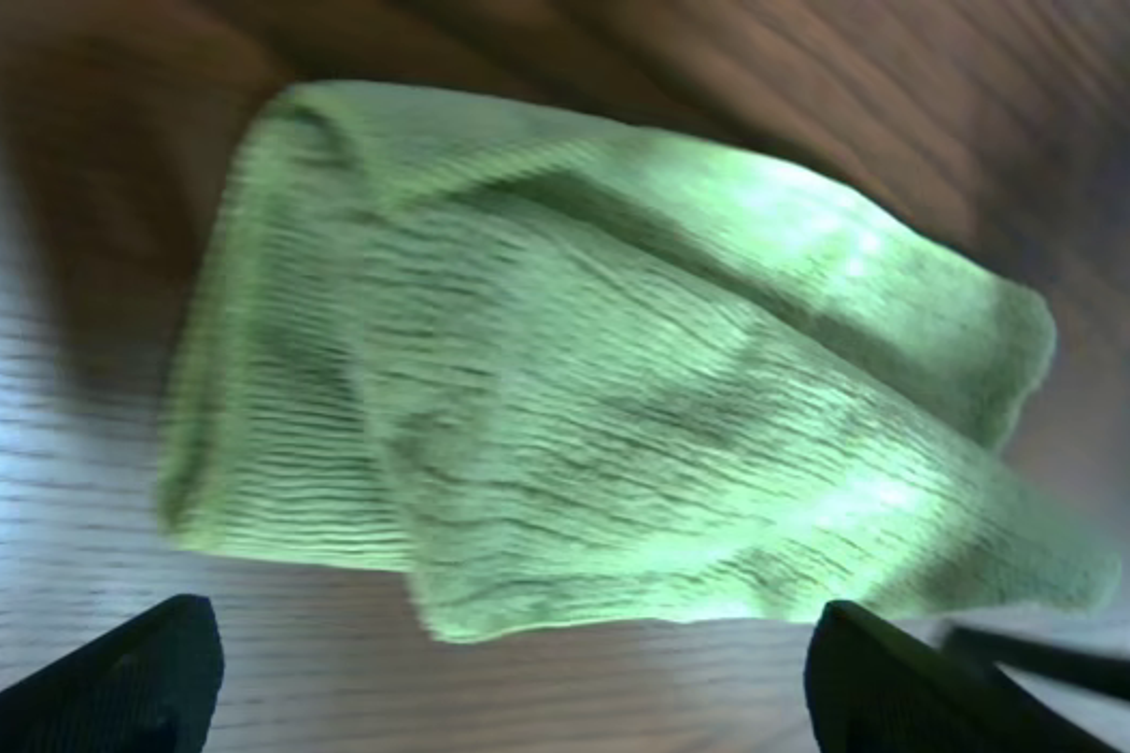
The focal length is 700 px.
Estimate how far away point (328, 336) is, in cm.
12.9
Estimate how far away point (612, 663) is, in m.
0.228
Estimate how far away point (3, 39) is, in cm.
10.3
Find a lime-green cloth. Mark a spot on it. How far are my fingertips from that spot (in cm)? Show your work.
Where the fingertips would meet: at (500, 635), depth ≈ 9.5 cm
Lime-green cloth: at (595, 379), depth ≈ 14.6 cm
Ahead = object depth - fingertip depth = 14.6 - 9.5 = 5.1 cm
Right of the fingertips ≈ 1.9 cm
Down from the fingertips ≈ -3.6 cm
Total distance = √(ahead² + right² + down²) = √(5.1² + 1.9² + (-3.6)²) = 6.5 cm
